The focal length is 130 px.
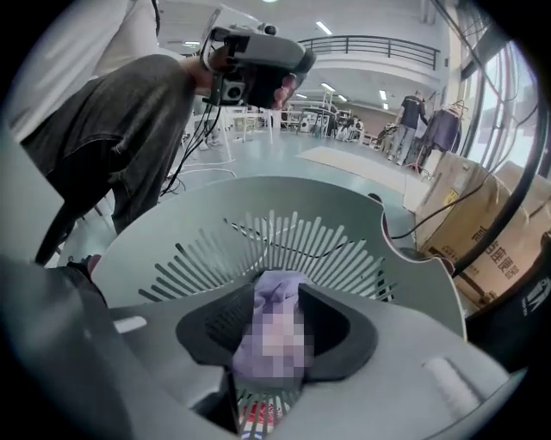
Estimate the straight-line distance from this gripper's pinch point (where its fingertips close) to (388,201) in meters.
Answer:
1.009

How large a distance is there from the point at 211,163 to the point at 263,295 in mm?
1274

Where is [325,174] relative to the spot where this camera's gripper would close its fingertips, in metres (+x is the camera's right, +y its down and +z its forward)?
(0.428, -0.416, 0.869)

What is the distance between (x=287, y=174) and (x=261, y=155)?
558 mm

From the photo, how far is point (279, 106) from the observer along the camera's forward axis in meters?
0.134

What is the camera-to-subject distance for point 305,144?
1.904 meters

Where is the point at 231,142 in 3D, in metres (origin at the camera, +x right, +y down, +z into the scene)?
(-0.718, -1.333, 2.018)

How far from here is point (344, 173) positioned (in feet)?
3.370

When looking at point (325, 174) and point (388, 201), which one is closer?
point (388, 201)

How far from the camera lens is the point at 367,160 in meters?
1.542

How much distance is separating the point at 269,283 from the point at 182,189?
2.838ft

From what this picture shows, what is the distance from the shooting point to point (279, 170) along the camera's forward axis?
98.5 centimetres

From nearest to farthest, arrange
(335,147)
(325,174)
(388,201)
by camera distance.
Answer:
(388,201) < (325,174) < (335,147)

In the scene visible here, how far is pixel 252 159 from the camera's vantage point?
1.217 metres

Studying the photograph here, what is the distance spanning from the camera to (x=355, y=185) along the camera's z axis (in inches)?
33.69

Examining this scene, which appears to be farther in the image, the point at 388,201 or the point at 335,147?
the point at 335,147

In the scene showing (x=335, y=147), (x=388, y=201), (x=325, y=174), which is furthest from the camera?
(x=335, y=147)

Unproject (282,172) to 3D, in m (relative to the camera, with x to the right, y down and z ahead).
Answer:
(0.074, -0.358, 0.961)

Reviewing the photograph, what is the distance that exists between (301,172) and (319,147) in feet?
4.141

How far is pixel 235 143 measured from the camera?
6.326 feet

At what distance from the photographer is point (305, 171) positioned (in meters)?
0.993

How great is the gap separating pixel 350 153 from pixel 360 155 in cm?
15.9

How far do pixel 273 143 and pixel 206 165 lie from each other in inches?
47.87

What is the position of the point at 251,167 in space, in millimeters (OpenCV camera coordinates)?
(-176, -438, 1047)
